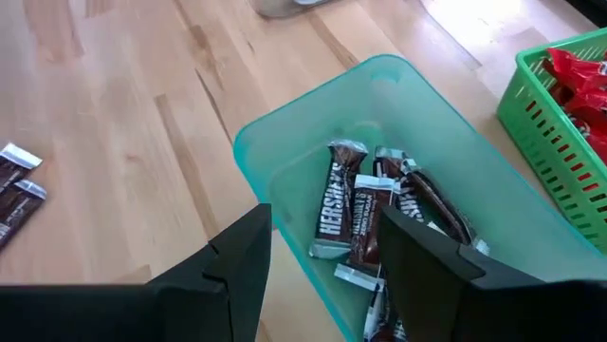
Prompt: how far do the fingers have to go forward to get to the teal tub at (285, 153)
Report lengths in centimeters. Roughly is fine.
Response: approximately 13 cm

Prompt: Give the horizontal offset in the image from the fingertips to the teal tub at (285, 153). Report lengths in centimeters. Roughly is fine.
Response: left 2 cm

